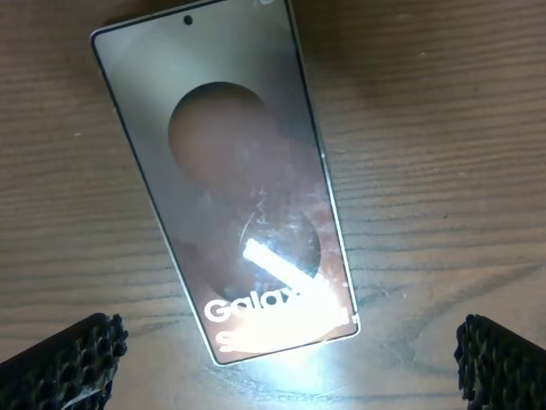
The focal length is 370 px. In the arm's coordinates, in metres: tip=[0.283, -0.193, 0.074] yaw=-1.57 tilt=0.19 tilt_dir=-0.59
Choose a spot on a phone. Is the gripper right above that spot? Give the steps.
Phone: at (200, 63)
Going straight down, the gripper lands at: (270, 233)
Gap right in the picture ≈ -0.027 m
Gap up in the picture ≈ 0.070 m
Picture right, in the arm's axes = (cos(yaw), sin(yaw)) = (cos(-1.57), sin(-1.57)) = (0.001, -1.000)
Picture up, in the arm's axes = (-sin(yaw), cos(yaw)) = (1.000, 0.001)
Move = gap right × picture right + gap up × picture up = -0.027 × (0.001, -1.000) + 0.070 × (1.000, 0.001) = (0.070, 0.027) m
Goal = tip + move = (0.283, -0.193) + (0.070, 0.027) = (0.353, -0.166) m
Distance to move = √(0.070² + 0.027²) = 0.075 m
Lined up (within 0.02 m)? 0.075 ≥ 0.02, so no
